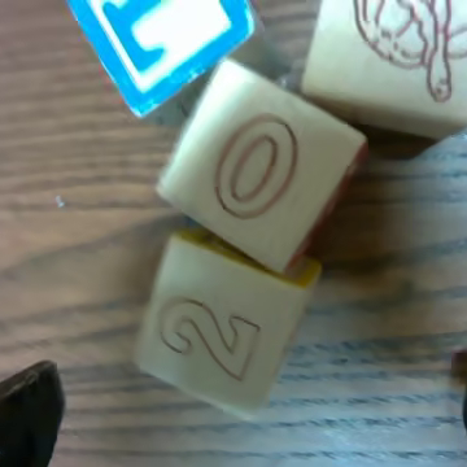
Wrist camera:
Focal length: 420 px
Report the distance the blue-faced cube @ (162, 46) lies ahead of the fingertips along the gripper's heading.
15 millimeters
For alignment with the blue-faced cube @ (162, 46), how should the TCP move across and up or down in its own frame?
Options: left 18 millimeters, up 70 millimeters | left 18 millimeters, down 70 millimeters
left 18 millimeters, up 70 millimeters
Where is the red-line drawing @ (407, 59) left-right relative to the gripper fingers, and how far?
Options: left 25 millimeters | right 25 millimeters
right 25 millimeters
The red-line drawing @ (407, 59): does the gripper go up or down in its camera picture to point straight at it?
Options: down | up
up
